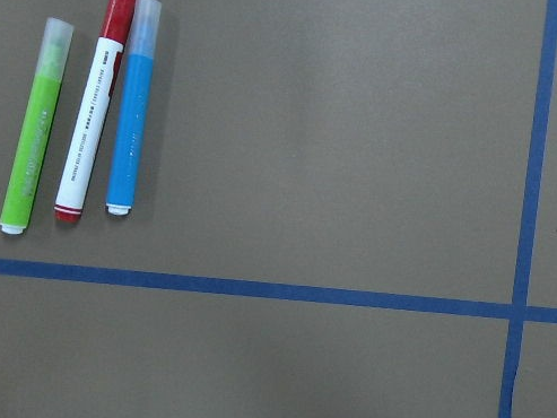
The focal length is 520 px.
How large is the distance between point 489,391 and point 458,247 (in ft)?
0.325

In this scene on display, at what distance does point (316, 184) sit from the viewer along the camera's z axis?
0.338 metres

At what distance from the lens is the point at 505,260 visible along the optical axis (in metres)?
0.341

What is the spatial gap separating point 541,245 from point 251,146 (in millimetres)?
204

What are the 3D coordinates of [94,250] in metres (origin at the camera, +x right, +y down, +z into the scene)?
(-0.117, 0.026, 0.336)

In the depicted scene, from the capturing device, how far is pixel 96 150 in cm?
32.9

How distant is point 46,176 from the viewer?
1.100 ft

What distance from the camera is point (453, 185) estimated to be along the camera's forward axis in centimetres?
33.9

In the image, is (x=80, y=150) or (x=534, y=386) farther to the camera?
(x=534, y=386)

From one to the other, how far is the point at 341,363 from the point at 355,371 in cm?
1.0

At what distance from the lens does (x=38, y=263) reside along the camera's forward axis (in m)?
0.336

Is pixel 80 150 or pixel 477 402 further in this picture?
pixel 477 402

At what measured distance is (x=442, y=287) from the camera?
341 millimetres

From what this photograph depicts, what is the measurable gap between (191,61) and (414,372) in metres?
0.249

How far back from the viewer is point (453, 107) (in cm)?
33.8

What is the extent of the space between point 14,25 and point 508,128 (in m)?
0.324

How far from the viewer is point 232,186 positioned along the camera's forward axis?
33.7cm

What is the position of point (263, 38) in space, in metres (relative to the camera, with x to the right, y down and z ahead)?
(-0.009, -0.109, 0.335)

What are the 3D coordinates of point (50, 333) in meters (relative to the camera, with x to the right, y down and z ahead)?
(-0.145, 0.079, 0.337)

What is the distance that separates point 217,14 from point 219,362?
224mm
